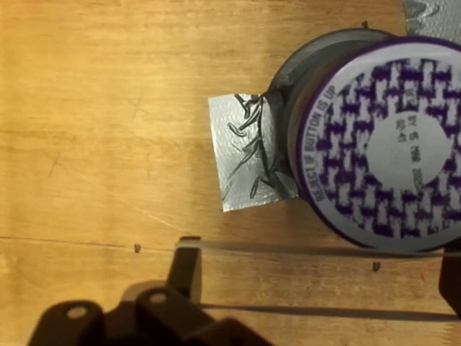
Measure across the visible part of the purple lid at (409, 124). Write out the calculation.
True size ≈ 6.3 cm
Endpoints: (401, 250), (416, 37)
Apparent size = √((416 - 401)² + (250 - 37)²) = 214 px
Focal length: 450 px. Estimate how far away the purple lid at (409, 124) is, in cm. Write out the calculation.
Depth = focal length · true size / apparent size = 450 · 6.3 / 214 = 13.2 cm
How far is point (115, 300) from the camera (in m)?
0.309
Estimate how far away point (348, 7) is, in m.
0.255
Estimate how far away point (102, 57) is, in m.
0.277
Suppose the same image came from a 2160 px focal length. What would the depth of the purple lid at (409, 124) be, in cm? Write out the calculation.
Depth = focal length · true size / apparent size = 2160 · 6.3 / 214 = 63.6 cm
